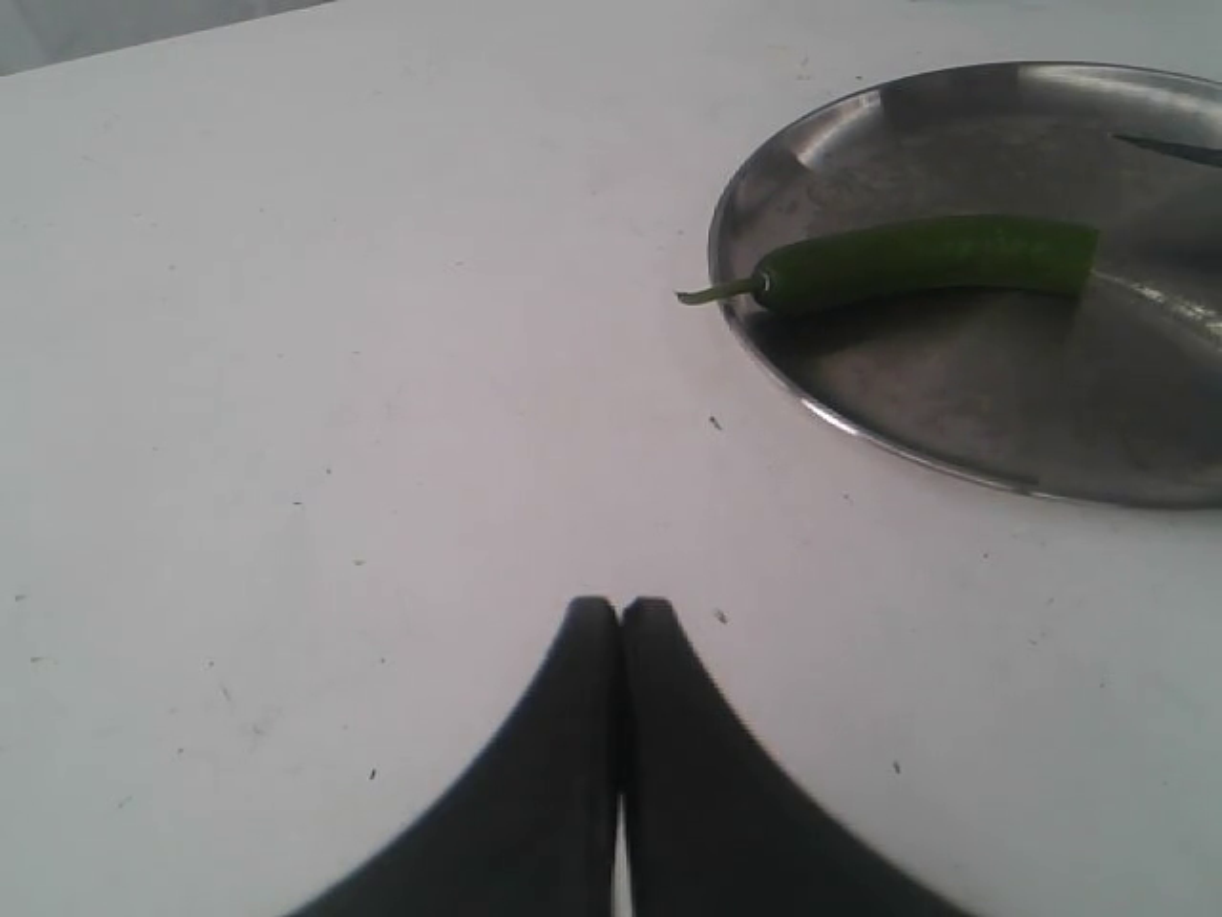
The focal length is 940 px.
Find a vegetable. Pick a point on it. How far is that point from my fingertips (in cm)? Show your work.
Where the fingertips would meet: pixel (621, 666), depth ≈ 12.0 cm
Vegetable: pixel (1012, 253), depth ≈ 33.5 cm
Ahead = object depth - fingertip depth = 33.5 - 12.0 = 21.5 cm
Right of the fingertips ≈ 14.2 cm
Down from the fingertips ≈ -9.0 cm
Total distance = √(ahead² + right² + down²) = √(21.5² + 14.2² + (-9.0)²) = 27.3 cm
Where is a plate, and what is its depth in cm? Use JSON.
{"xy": [1028, 392], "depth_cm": 31.6}
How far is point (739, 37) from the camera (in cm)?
54.1
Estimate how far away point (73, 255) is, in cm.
45.0
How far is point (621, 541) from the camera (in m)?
0.289
